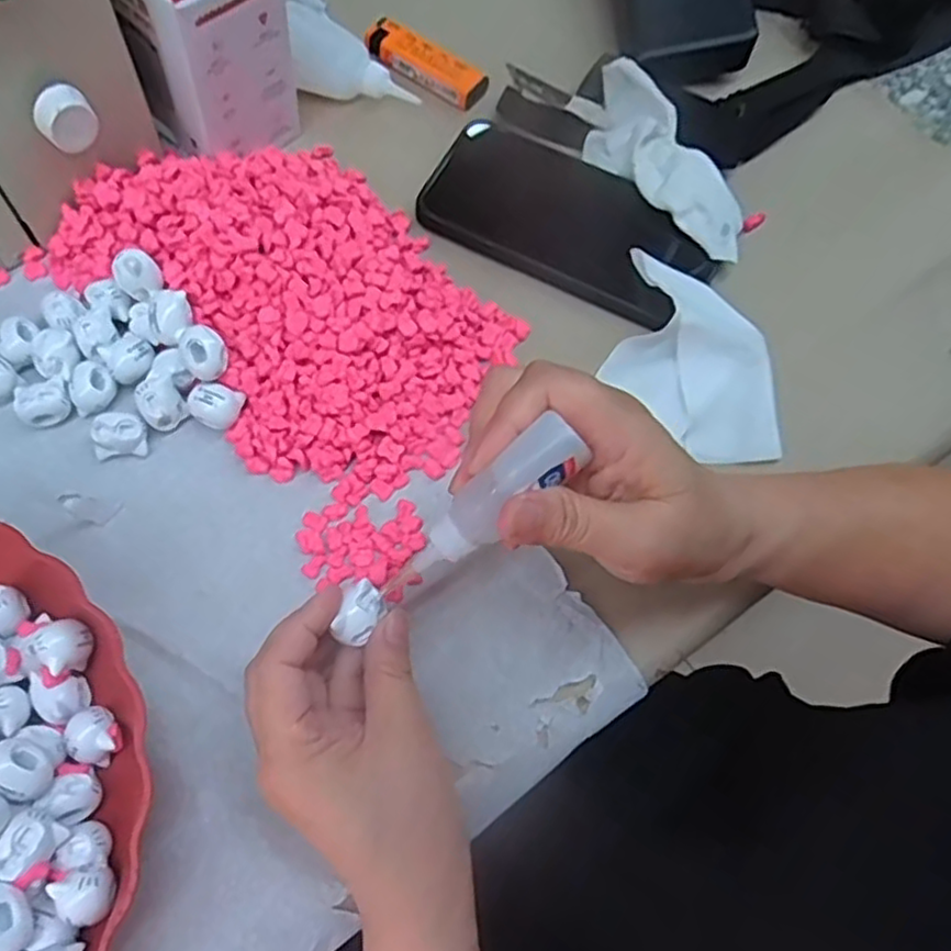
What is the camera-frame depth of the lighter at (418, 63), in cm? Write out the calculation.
Edge pixels: (366, 30), (482, 96)
Physical size parallel to the image plane ≈ 8.1 cm
Apparent size = √((482 − 366)² + (96 − 30)²) = 133 px
Focal length ≈ 720 px
Depth = focal length × physical size ÷ apparent size = 720 × 8.1 ÷ 133 = 43.8 cm
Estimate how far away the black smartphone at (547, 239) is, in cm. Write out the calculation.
Edge pixels: (440, 160), (710, 280)
Physical size parallel to the image plane ≈ 16.3 cm
Apparent size = √((710 − 440)² + (280 − 160)²) = 295 px
Depth = focal length × physical size ÷ apparent size = 720 × 16.3 ÷ 295 = 39.8 cm
